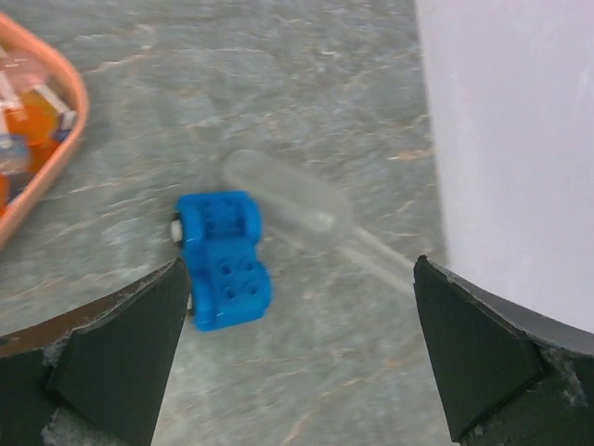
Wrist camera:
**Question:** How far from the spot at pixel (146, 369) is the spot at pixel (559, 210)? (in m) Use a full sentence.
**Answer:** Taking depth into account, the spot at pixel (559, 210) and the spot at pixel (146, 369) are 0.390 metres apart.

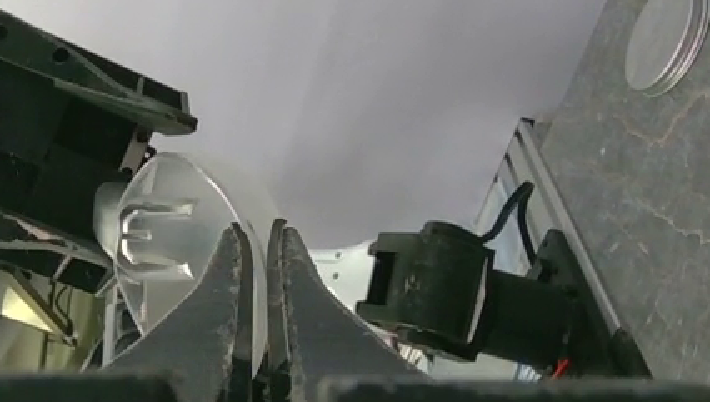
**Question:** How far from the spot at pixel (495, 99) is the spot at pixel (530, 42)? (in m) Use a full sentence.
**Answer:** Taking depth into account, the spot at pixel (530, 42) and the spot at pixel (495, 99) are 0.070 metres apart.

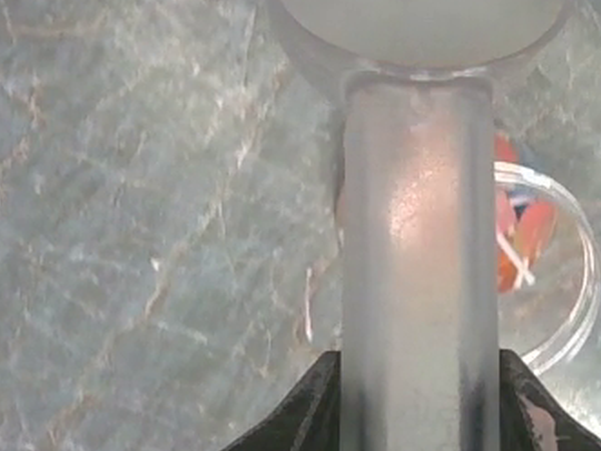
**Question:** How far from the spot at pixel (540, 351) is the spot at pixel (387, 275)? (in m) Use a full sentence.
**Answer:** Taking depth into account, the spot at pixel (387, 275) and the spot at pixel (540, 351) are 0.226 metres apart.

